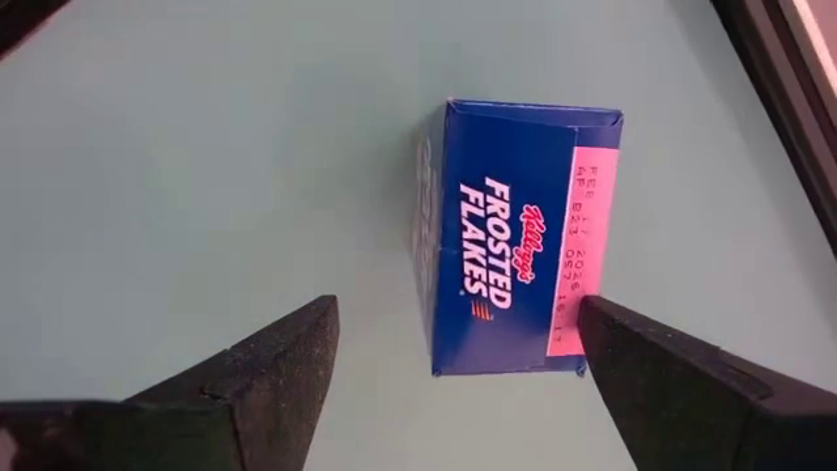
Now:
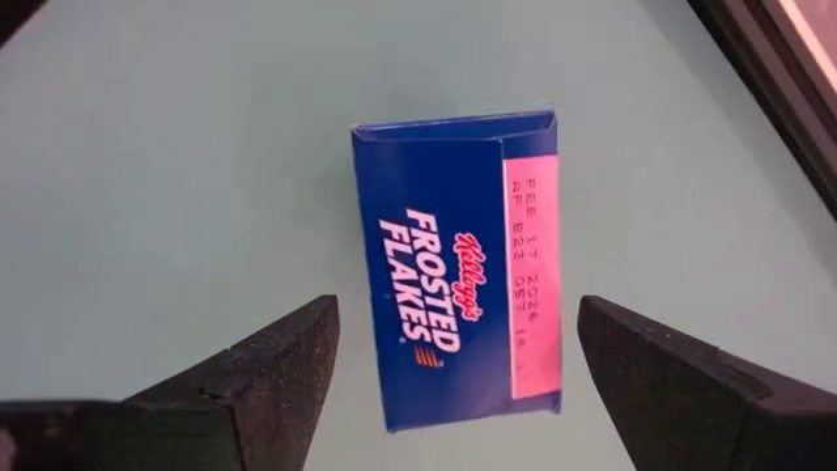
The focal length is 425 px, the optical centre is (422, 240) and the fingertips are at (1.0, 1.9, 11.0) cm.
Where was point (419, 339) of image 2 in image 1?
[476, 293]
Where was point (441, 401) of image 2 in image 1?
[485, 350]
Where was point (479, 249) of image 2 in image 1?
[541, 220]
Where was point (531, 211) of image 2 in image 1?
[590, 194]
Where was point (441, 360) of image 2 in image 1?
[492, 314]
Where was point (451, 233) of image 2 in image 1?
[521, 204]
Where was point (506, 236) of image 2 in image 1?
[566, 213]
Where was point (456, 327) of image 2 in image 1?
[510, 287]
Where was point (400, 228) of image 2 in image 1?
[478, 193]
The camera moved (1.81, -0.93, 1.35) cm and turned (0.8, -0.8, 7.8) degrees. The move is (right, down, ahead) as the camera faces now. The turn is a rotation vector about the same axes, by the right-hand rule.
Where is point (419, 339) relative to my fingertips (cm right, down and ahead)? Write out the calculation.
Match in image 1: (476, 293)
Lens distortion: small
With the camera's turn undone = (476, 293) rotated by (-0.8, 0.8, -7.8) degrees = (489, 291)
Shift in x = 489 - 419 = 70 px
Pixels from centre = 489 - 422 = 67 px
Depth = (focal length * move right - pixels from centre * move ahead) / shift = (425 * 1.81 - 67 * 1.35) / 70 = (769.25 - 90.45) / 70 = 678.8 / 70 = 9.7 cm
Right of the camera = (x - centre x) * depth / focal length = (419 - 422) * 9.7 / 425 = -0.1 cm
Down from the camera = (y - centre y) * depth / focal length = (339 - 240) * 9.7 / 425 = 2.3 cm
From the fingertips = (right, down, depth) - fingertips = (-0.1, 2.3, 9.7) - (1.0, 1.9, 11.0) = (-1.1, 0.4, -1.3) cm
Would the fingertips close on that exact spot? yes
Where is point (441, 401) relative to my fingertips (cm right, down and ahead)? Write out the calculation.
Match in image 1: (485, 350)
Lens distortion: small
With the camera's turn undone = (485, 350) rotated by (-0.8, 0.8, -7.8) degrees = (506, 347)
Shift in x = 506 - 441 = 65 px
Pixels from centre = 506 - 422 = 84 px
Depth = (focal length * move right - pixels from centre * move ahead) / shift = (425 * 1.81 - 84 * 1.35) / 65 = (769.25 - 113.4) / 65 = 655.85 / 65 = 10.1 cm
Right of the camera = (x - centre x) * depth / focal length = (441 - 422) * 10.1 / 425 = 0.5 cm
Down from the camera = (y - centre y) * depth / focal length = (401 - 240) * 10.1 / 425 = 3.8 cm
From the fingertips = (right, down, depth) - fingertips = (0.5, 3.8, 10.1) - (1.0, 1.9, 11.0) = (-0.5, 1.9, -0.9) cm
Would the fingertips close on that exact spot? maybe
